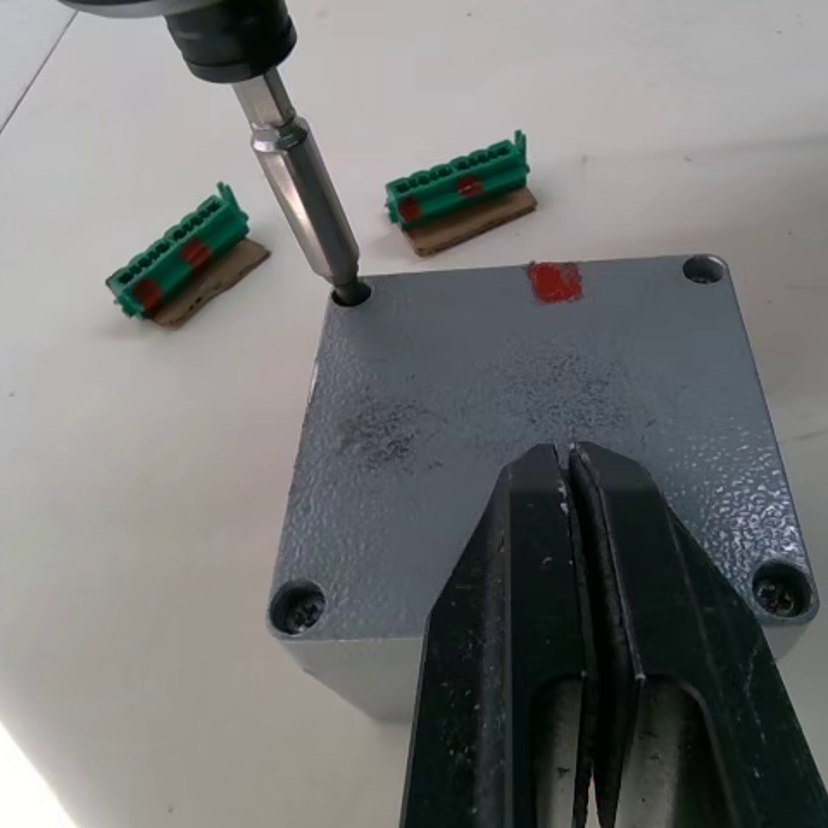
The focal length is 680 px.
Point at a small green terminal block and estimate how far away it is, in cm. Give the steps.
Location: (209, 232)
Edges: (121, 304), (237, 206)
Apparent size = √((237 − 121)² + (304 − 206)²) = 152 px
Real size ≈ 4.6 cm
Depth = focal length × real size ÷ apparent size = 680 × 4.6 ÷ 152 = 20.6 cm
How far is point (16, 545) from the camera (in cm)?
16.1
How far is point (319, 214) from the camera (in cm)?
11.3
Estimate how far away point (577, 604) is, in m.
0.066
